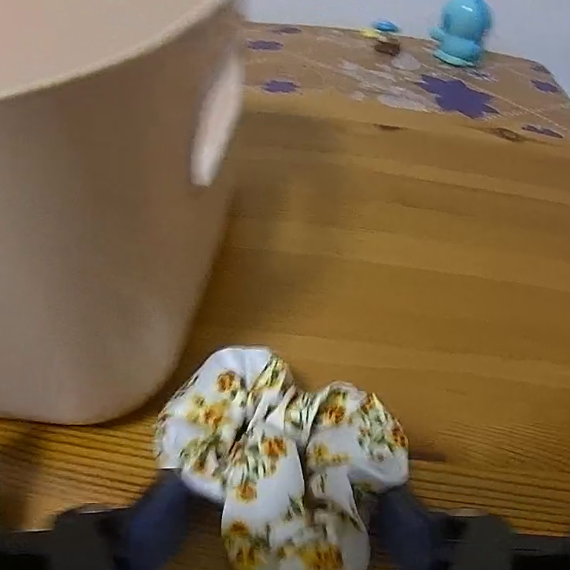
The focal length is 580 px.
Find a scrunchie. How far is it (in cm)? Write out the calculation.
Position in the image: (284, 458)
Endpoints: (222, 516), (379, 401)
Size in the image = sqrt((379 - 222)^2 + (516 - 401)^2) = 195 px
Real size ≈ 4.8 cm
Depth = focal length * real size / size in the image = 580 * 4.8 / 195 = 14.3 cm
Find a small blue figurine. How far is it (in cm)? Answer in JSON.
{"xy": [464, 26], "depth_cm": 41.4}
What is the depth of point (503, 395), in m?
0.20
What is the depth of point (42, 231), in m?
0.11
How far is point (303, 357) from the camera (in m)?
0.21
